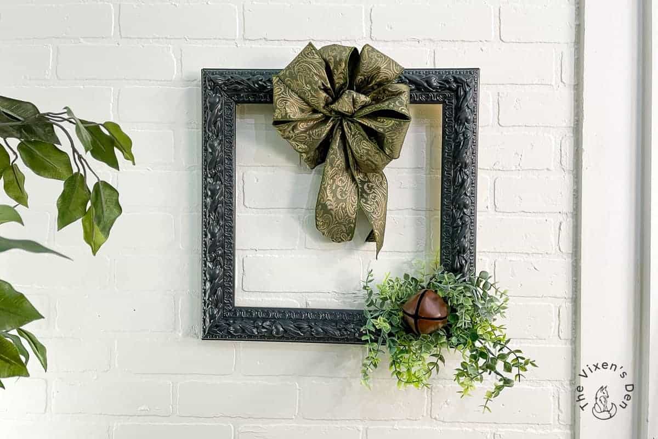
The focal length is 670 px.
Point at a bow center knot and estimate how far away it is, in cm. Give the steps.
Location: (349, 102)
Opposite edges: (329, 108), (369, 98)
Span in the image = √((369 - 329)² + (108 - 98)²) = 41 px
Real span ≈ 6.2 cm
Distance from the camera = focal length · real span / span in the image = 670 · 6.2 / 41 = 101.3 cm
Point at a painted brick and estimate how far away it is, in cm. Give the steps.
Location: (359, 401)
Opposite edges: (300, 399), (425, 403)
Span in the image = √((425 - 300)² + (403 - 399)²) = 125 px
Real span ≈ 20.4 cm
Distance from the camera = focal length · real span / span in the image = 670 · 20.4 / 125 = 109.3 cm
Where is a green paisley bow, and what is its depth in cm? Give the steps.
Location: (343, 129)
Opposite edges: (332, 45), (377, 252)
Span in the image = √((377 - 332)² + (252 - 45)²) = 212 px
Real span ≈ 32.4 cm
Distance from the camera = focal length · real span / span in the image = 670 · 32.4 / 212 = 102.4 cm
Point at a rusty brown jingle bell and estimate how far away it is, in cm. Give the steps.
Location: (425, 312)
Opposite edges: (404, 314), (448, 310)
Span in the image = √((448 - 404)² + (314 - 310)²) = 44 px
Real span ≈ 6.5 cm
Distance from the camera = focal length · real span / span in the image = 670 · 6.5 / 44 = 99.0 cm
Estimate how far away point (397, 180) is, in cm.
107.8
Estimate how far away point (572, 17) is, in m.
1.07
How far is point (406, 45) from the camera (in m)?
1.07
